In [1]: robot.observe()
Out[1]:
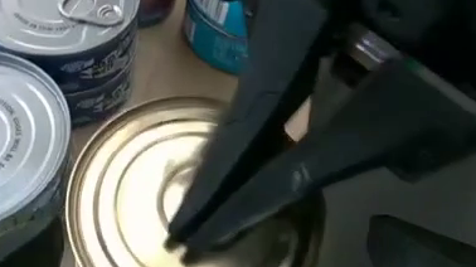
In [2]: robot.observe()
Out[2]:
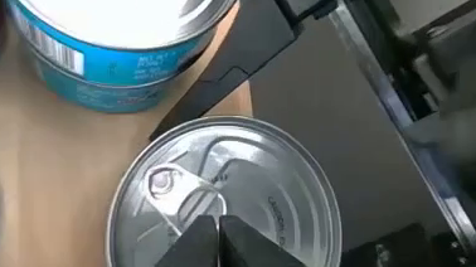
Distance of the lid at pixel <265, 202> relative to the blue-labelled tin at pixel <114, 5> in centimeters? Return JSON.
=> {"estimate_cm": 8.4}
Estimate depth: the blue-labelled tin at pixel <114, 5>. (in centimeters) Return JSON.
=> {"estimate_cm": 12.8}
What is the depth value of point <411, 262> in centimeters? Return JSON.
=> {"estimate_cm": 16.4}
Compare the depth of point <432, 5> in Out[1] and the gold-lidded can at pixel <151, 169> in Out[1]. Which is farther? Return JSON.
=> {"estimate": "gold-lidded can at pixel <151, 169> in Out[1]"}
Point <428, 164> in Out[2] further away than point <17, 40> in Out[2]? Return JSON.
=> {"estimate": false}
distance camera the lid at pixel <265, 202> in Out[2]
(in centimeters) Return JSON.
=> {"estimate_cm": 14.8}
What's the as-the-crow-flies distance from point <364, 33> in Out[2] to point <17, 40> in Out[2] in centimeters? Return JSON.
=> {"estimate_cm": 14.6}
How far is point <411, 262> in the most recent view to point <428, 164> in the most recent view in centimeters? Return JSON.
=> {"estimate_cm": 4.9}
